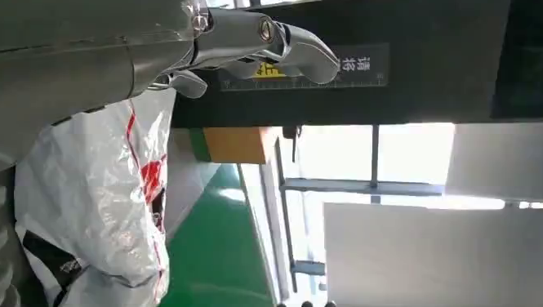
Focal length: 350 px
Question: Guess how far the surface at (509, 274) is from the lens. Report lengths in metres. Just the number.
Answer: 3.04

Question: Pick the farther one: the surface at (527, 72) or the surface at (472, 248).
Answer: surface at (472, 248)

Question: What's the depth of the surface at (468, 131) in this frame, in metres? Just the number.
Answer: 2.64

